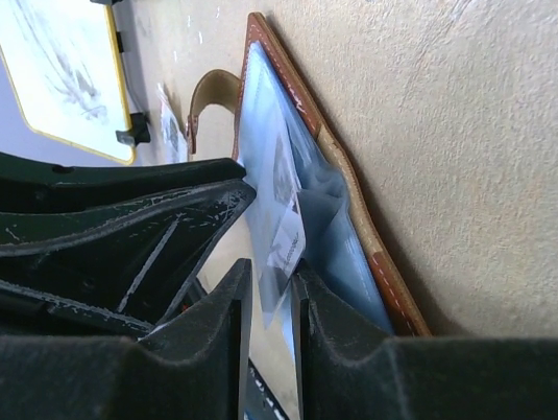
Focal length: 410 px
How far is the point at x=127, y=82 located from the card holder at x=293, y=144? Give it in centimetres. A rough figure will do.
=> 50
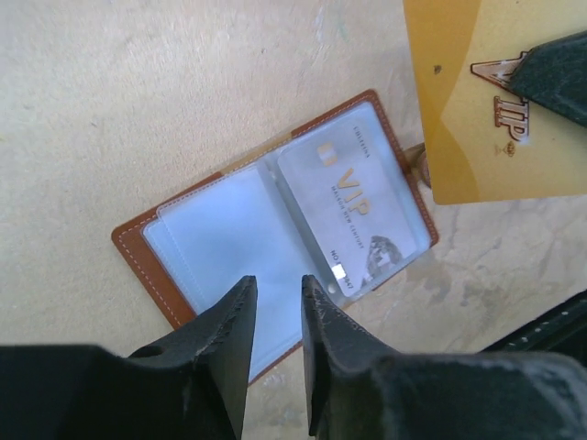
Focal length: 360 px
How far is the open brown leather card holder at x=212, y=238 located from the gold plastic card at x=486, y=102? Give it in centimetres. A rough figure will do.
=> 13
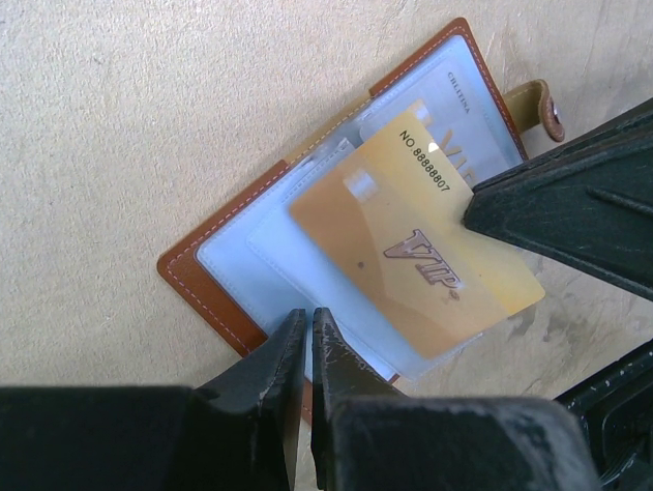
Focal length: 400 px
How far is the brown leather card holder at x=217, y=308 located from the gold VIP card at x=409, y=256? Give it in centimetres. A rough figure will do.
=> 7
